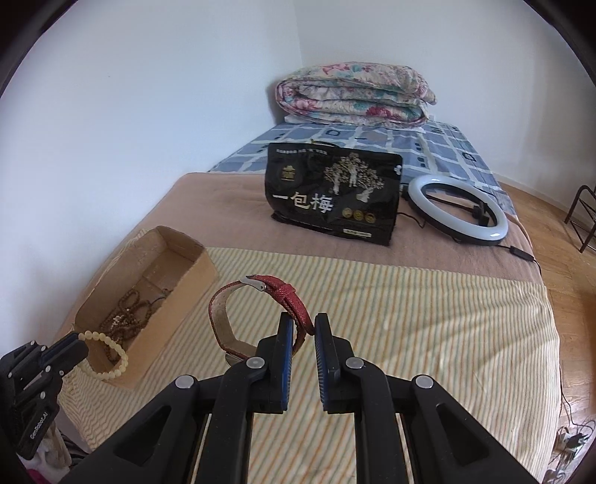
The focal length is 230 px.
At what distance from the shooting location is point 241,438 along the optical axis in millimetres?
47

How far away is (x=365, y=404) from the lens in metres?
0.057

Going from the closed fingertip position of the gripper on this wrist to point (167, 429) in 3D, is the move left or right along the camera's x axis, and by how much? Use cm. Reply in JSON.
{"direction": "left", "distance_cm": 3.8}

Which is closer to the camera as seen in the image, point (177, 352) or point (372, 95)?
point (177, 352)

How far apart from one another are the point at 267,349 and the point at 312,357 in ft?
0.606

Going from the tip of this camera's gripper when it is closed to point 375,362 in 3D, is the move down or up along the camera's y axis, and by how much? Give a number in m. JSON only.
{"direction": "down", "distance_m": 0.085}

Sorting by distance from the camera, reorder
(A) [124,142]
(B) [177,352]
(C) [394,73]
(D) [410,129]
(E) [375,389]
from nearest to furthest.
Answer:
1. (E) [375,389]
2. (B) [177,352]
3. (A) [124,142]
4. (C) [394,73]
5. (D) [410,129]

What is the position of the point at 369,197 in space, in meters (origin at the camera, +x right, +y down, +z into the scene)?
(0.108, -0.094, 0.333)

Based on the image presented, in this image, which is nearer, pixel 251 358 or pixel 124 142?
pixel 251 358

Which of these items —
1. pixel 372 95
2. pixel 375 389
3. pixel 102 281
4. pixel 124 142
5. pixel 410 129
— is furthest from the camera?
pixel 410 129

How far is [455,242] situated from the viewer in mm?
354

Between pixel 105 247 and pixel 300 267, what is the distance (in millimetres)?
516

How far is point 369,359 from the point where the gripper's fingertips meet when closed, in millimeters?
162

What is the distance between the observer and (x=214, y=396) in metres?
0.065

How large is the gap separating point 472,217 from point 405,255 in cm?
22.6

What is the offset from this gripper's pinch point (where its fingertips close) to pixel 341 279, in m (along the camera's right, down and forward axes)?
(0.060, -0.007, 0.200)

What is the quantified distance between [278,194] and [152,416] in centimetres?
39.3

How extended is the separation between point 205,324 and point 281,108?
3.842ft

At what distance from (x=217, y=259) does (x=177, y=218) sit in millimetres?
216

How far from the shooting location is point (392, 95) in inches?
29.56

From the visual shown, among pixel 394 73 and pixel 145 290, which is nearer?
pixel 145 290

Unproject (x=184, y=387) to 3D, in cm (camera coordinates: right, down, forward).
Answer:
(-3.8, 4.3, 6.1)

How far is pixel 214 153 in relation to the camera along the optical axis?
0.747 metres

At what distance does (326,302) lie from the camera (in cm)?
30.6

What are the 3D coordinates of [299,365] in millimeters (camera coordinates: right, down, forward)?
(0, 127, 251)

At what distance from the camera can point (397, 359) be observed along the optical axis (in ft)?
0.778

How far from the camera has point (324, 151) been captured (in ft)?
1.091
